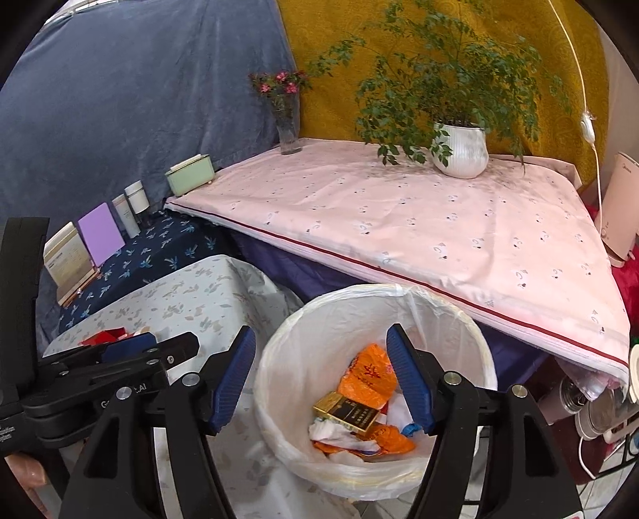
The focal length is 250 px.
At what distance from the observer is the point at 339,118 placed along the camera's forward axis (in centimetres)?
94.8

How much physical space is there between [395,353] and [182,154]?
112.8cm

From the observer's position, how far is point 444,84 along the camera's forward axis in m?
0.40

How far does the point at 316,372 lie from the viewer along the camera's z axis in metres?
0.35

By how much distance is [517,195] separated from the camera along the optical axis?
1.375 feet

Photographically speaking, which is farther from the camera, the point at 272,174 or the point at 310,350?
the point at 272,174

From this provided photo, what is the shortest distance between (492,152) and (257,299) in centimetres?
85.1

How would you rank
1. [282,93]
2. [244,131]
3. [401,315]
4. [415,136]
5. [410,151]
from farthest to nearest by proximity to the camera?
1. [244,131]
2. [282,93]
3. [410,151]
4. [415,136]
5. [401,315]

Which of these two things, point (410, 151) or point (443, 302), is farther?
point (410, 151)

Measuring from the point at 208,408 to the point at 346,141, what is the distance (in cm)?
115.1

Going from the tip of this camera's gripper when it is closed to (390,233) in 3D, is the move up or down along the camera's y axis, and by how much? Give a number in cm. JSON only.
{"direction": "up", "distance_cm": 9.0}

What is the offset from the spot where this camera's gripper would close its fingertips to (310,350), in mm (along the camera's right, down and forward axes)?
(-16, 75, 194)

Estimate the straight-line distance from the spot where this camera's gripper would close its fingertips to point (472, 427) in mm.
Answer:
90

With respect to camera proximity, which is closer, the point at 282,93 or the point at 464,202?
the point at 464,202

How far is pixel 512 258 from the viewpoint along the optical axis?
0.28 meters

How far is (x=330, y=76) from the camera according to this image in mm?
777

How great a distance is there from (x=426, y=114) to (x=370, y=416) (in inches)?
28.09

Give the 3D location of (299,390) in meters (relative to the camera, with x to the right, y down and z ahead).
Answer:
(-0.030, 0.164, 0.302)

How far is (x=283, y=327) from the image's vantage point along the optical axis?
0.29 m

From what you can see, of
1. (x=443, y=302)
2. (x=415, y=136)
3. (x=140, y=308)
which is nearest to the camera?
(x=443, y=302)

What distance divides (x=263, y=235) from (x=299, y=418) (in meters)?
0.33

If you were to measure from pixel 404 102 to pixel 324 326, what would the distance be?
50.3cm

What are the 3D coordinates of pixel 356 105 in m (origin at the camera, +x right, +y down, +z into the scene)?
(0.140, -0.659, 0.839)

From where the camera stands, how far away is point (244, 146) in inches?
41.86

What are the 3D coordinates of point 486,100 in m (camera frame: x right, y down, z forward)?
(0.333, -0.339, 0.326)

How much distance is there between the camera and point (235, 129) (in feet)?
3.21

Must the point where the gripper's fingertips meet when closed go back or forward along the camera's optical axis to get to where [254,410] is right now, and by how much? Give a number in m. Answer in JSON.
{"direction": "forward", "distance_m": 0.083}
